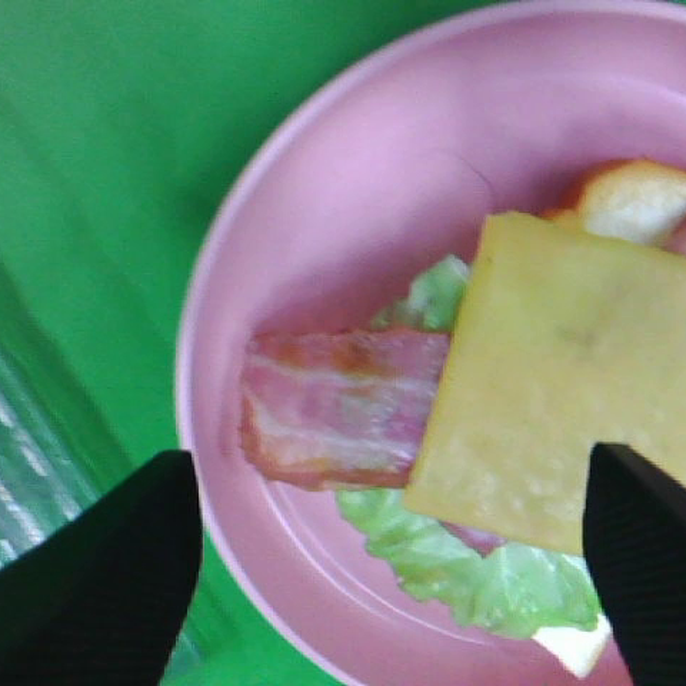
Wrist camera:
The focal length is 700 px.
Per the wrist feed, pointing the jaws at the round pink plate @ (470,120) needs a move up.
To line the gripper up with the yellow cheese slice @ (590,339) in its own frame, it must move 1 millimetre up.
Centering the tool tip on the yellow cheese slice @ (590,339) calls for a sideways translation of 53 millimetres right.
